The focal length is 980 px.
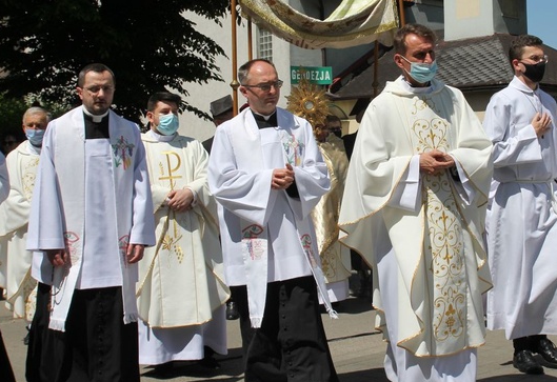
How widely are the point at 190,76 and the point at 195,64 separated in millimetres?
287

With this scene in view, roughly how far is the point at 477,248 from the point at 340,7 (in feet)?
18.6

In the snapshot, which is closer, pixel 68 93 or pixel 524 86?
pixel 524 86

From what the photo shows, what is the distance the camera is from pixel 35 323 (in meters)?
6.92

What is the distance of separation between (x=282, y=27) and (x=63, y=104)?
10.1 metres

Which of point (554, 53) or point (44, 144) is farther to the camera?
point (554, 53)

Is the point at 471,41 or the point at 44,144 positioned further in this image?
the point at 471,41

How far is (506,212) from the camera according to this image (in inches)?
280

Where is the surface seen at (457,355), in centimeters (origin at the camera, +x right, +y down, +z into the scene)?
(107, 98, 584)

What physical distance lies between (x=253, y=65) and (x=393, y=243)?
1522mm

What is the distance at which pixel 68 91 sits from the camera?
61.5 feet

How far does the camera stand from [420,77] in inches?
238

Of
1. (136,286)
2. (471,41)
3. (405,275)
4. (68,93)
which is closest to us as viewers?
(405,275)

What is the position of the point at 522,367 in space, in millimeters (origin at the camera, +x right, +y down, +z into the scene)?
(1716, 1243, 6844)

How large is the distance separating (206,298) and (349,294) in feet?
15.3

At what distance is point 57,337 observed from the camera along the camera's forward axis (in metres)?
6.45

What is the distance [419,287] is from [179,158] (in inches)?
112

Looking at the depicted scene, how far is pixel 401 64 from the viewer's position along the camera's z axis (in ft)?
20.3

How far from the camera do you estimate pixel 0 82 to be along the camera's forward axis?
18813 mm

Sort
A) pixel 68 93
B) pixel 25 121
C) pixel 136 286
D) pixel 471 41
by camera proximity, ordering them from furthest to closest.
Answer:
pixel 471 41 → pixel 68 93 → pixel 25 121 → pixel 136 286

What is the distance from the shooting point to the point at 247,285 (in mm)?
6260

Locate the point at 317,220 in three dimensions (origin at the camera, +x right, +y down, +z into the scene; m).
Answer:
(0.43, 0.32, 10.68)

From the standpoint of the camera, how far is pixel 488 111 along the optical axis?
725 centimetres
